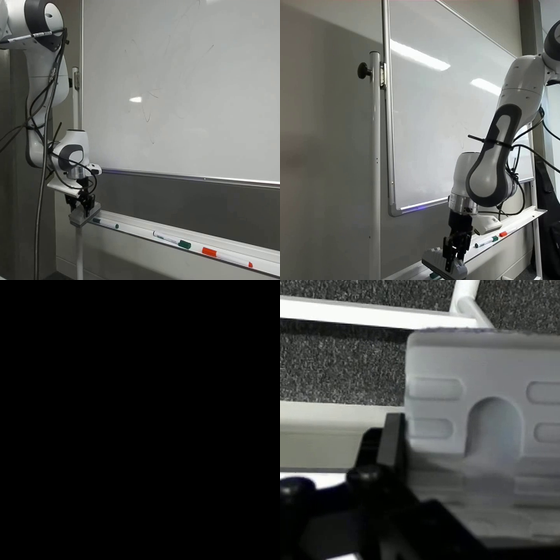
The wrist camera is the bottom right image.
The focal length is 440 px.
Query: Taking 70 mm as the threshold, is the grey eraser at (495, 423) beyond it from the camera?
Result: Yes.
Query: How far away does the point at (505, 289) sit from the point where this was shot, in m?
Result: 0.893 m.
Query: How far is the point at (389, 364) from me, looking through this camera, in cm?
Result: 94.0 cm.
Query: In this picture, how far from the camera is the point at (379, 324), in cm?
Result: 66.2 cm.
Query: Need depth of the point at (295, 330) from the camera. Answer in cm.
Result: 86.6 cm.
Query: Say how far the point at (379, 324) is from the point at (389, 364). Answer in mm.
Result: 280 mm.
